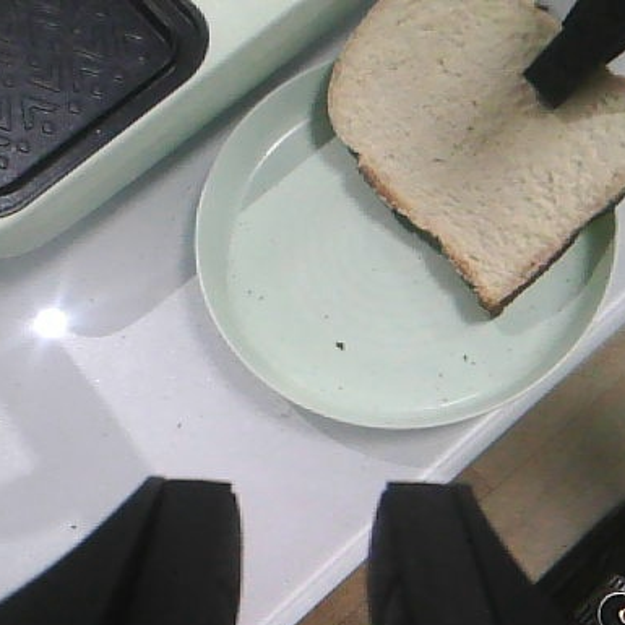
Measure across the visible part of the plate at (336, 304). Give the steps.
True size ≈ 17.6 cm
Opposite edges: (208, 178), (556, 363)
Apparent size = sqrt((556 - 208)^2 + (363 - 178)^2) = 394 px
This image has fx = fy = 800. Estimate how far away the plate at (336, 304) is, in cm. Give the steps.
Depth = focal length * true size / apparent size = 800 * 17.6 / 394 = 35.7 cm
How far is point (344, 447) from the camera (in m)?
0.350
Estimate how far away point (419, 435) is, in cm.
34.7
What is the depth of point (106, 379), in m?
0.373
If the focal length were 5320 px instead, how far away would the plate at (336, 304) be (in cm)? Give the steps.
Depth = focal length * true size / apparent size = 5320 * 17.6 / 394 = 237.6 cm
